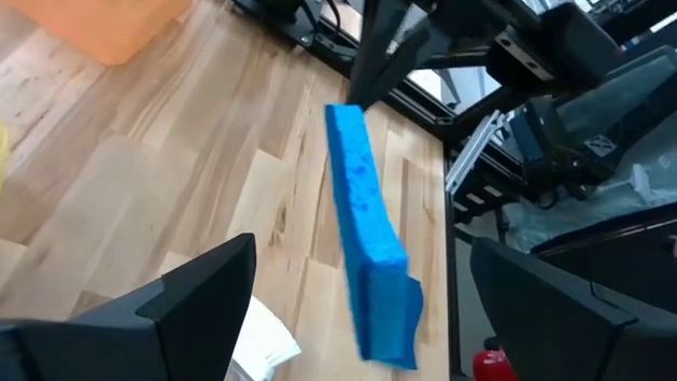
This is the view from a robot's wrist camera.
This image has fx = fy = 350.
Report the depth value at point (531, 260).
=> 86 mm
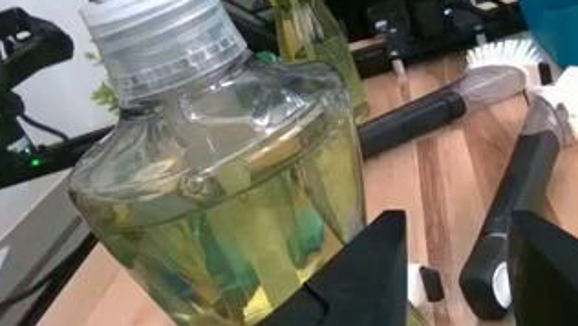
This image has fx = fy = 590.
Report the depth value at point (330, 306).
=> 70 mm
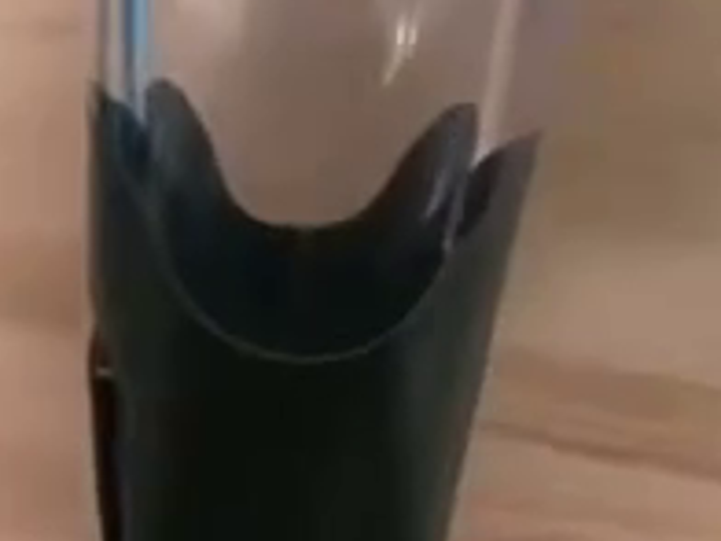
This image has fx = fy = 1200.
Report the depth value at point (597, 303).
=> 113 mm
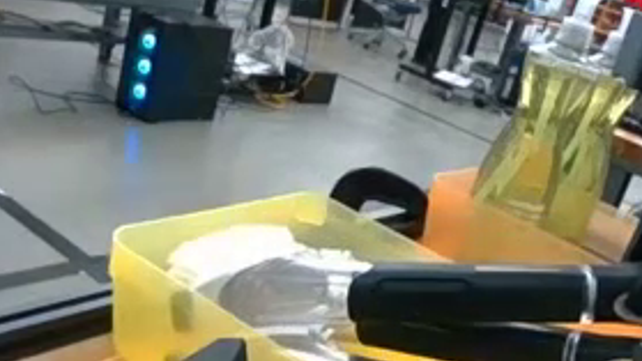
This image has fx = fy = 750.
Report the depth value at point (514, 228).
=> 604 mm
